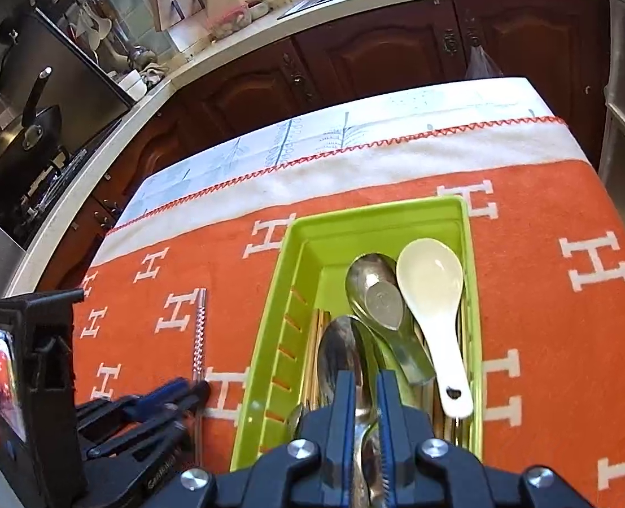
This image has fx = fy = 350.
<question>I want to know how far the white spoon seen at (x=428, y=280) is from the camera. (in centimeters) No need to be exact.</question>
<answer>20</answer>
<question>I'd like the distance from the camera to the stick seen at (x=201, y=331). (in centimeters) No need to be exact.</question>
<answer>28</answer>
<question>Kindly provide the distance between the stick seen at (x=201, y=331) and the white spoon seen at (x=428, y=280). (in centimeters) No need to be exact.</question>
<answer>19</answer>
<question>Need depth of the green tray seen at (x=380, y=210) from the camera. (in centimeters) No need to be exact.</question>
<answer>22</answer>
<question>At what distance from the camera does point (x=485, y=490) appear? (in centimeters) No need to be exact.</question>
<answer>5</answer>
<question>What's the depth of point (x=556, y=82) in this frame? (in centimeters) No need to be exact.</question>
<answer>61</answer>
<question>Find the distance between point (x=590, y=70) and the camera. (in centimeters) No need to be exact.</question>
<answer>55</answer>
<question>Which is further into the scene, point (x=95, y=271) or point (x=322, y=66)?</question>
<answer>point (x=322, y=66)</answer>
